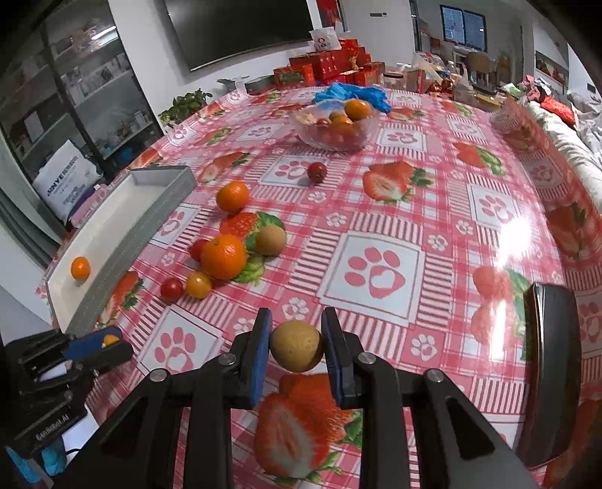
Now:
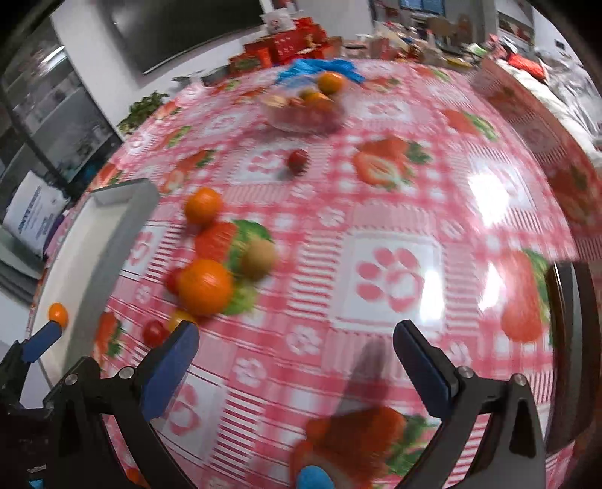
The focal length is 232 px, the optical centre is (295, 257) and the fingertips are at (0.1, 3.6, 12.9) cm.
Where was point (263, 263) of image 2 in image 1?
[274, 246]
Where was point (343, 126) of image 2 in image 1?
[362, 148]
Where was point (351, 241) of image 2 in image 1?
[348, 239]
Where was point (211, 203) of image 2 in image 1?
[240, 194]
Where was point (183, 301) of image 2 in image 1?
[204, 266]
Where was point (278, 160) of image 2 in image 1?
[301, 169]
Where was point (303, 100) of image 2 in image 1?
[331, 122]
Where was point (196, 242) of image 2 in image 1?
[221, 224]
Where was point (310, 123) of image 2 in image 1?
[334, 143]
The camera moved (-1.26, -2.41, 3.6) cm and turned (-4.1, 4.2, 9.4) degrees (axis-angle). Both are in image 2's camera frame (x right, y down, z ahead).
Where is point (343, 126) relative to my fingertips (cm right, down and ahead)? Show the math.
Same point in image 1: (362, 148)
Lens distortion: large, but it mostly cancels out here
Corrected for the turn = (362, 148) rotated by (4.1, -4.2, -9.4) degrees = (326, 121)
Disparity in x = 326 - 343 = -17 px
Pixels from centre = 326 - 295 = 31 px
Depth = (focal length * move right - pixels from centre * move ahead) / disparity = (232 * (-1.26) - 31 * 3.6) / (-17) = (-292.32 - 111.6) / (-17) = -403.92 / (-17) = 23.8 cm
Right of the camera: about 5.7 cm
Down from the camera: about -15.5 cm
From the fingertips = (right, down, depth) - fingertips = (5.7, -15.5, 23.8) - (0.1, 3.6, 12.9) = (5.6, -19.1, 10.9) cm
Would the fingertips close on that exact spot? no
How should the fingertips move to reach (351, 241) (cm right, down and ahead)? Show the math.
Same point in image 1: (348, 239)
Lens distortion: small
Corrected for the turn = (348, 239) rotated by (4.1, -4.2, -9.4) degrees = (326, 216)
Disparity in x = 326 - 351 = -25 px
Pixels from centre = 326 - 295 = 31 px
Depth = (focal length * move right - pixels from centre * move ahead) / disparity = (232 * (-1.26) - 31 * 3.6) / (-25) = (-292.32 - 111.6) / (-25) = -403.92 / (-25) = 16.2 cm
Right of the camera = (x - centre x) * depth / focal length = (351 - 295) * 16.2 / 232 = 3.9 cm
Down from the camera = (y - centre y) * depth / focal length = (241 - 257) * 16.2 / 232 = -1.1 cm
From the fingertips = (right, down, depth) - fingertips = (3.9, -1.1, 16.2) - (0.1, 3.6, 12.9) = (3.8, -4.7, 3.3) cm
Would the fingertips close on that exact spot? no
